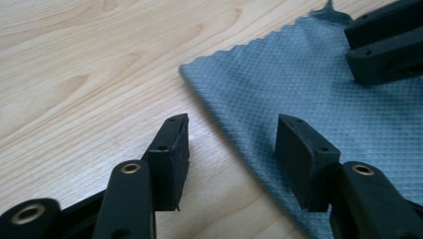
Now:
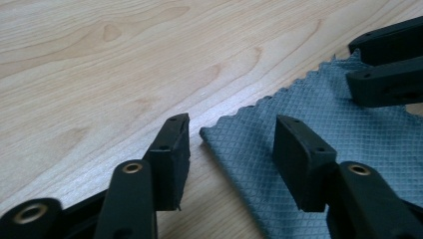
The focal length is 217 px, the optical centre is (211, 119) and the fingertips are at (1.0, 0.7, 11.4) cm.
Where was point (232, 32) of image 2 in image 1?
out of view
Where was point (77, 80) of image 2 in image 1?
[80, 41]
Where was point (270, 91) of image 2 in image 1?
[248, 41]
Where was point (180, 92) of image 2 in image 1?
[166, 46]
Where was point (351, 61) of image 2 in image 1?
[327, 10]
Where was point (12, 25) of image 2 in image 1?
[30, 3]
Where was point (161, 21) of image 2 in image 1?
out of view
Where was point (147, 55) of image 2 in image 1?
[139, 19]
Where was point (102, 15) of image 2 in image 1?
out of view
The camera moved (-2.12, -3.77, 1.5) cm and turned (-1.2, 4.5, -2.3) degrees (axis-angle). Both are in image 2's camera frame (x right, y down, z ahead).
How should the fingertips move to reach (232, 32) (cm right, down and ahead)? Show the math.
In image 1: out of view, so can't triangulate
Estimated depth ≈ 15.3 cm
Right of the camera = (x − centre x) × depth ÷ focal length = (232 − 211) × 15.3 ÷ 217 = 1.5 cm
Down from the camera = (y − centre y) × depth ÷ focal length = (32 − 119) × 15.3 ÷ 217 = -6.1 cm
From the fingertips = (right, down, depth) − fingertips = (1.5, -6.1, 15.3) − (1.0, 0.7, 11.4) = (0.5, -6.8, 3.9) cm
Would the fingertips close on that exact spot? no
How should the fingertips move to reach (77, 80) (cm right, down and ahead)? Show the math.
In image 1: (80, 41)
Lens distortion: small
Without the rotation = (80, 41) rotated by (1.2, -4.5, 2.3) degrees = (58, 26)
Shift in y = 26 − 80 = -54 px
Pixels from centre = 26 − 119 = -93 px
Depth = (focal length × move down − pixels from centre × move ahead) ÷ shift = (217 × (-3.77) − (-93) × 1.5) ÷ (-54) = (-818.09 − (-139.5)) ÷ (-54) = -678.59 ÷ (-54) = 12.6 cm
Right of the camera = (x − centre x) × depth ÷ focal length = (77 − 211) × 12.6 ÷ 217 = -7.8 cm
Down from the camera = (y − centre y) × depth ÷ focal length = (80 − 119) × 12.6 ÷ 217 = -2.3 cm
From the fingertips = (right, down, depth) − fingertips = (-7.8, -2.3, 12.6) − (1.0, 0.7, 11.4) = (-8.8, -3.0, 1.2) cm
Would the fingertips close on that exact spot? no
